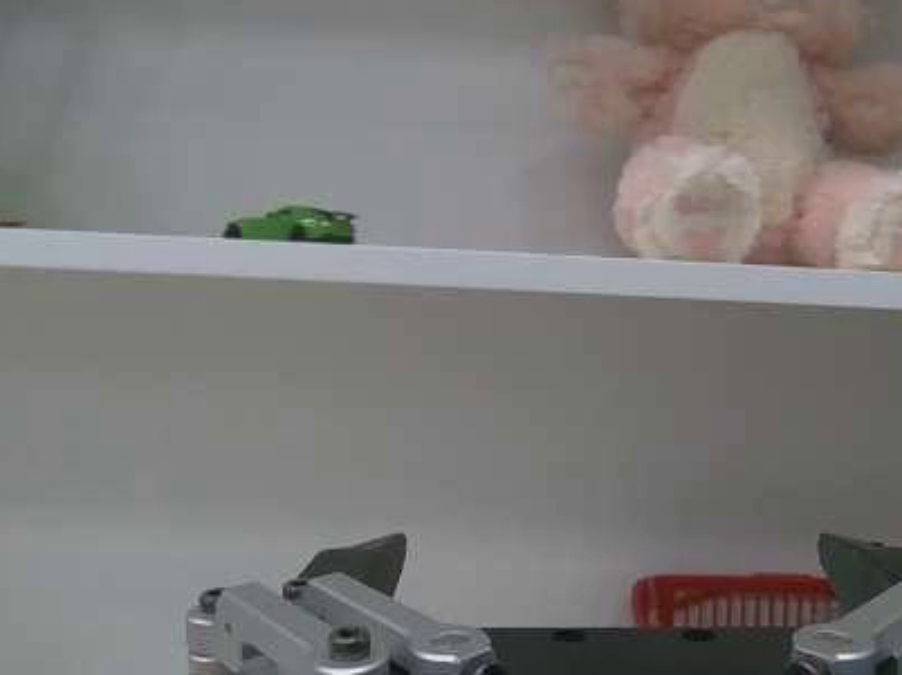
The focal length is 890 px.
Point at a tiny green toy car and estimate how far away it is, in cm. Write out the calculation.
Position in the image: (292, 223)
Endpoints: (232, 220), (353, 226)
Apparent span = sqrt((353 - 232)^2 + (226 - 220)^2) = 121 px
Actual span ≈ 7.3 cm
Distance from the camera = focal length * actual span / apparent span = 890 * 7.3 / 121 = 53.7 cm
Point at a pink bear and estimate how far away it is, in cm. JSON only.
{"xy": [741, 102], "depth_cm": 53.9}
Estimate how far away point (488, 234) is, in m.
0.66
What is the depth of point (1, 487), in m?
0.66
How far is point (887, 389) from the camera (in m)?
0.68
